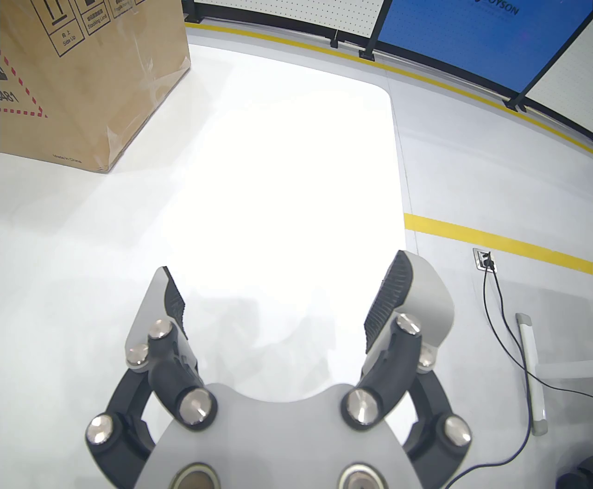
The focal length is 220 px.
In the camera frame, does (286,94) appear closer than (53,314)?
No

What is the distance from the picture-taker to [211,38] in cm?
161.3

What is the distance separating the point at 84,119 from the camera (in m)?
0.20

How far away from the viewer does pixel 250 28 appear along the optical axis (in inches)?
68.76

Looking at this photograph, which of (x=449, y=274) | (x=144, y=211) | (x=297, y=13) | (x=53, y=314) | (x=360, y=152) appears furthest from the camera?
(x=297, y=13)

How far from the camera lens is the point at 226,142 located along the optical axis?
0.28 m

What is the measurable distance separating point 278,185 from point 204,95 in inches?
7.38

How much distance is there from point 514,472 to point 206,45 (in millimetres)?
2783

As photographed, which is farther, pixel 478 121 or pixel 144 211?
pixel 478 121

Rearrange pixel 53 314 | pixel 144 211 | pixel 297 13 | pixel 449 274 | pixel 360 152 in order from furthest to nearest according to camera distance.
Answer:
pixel 297 13 → pixel 449 274 → pixel 360 152 → pixel 144 211 → pixel 53 314

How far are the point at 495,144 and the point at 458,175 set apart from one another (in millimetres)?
627

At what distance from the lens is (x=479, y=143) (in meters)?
1.52

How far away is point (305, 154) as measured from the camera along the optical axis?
0.29 meters

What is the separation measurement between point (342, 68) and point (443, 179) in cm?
117.1

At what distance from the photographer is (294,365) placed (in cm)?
18.3

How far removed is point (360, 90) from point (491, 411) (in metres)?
1.08

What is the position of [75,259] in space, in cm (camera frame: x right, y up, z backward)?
(-19.5, -1.2, -19.6)

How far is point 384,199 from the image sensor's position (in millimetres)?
276

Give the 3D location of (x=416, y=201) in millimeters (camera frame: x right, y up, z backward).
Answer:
(658, 227, -1166)

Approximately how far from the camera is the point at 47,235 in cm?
20.0

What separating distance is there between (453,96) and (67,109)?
248.1 cm

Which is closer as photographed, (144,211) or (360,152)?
(144,211)

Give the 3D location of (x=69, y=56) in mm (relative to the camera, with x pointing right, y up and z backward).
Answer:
(-181, 156, -161)
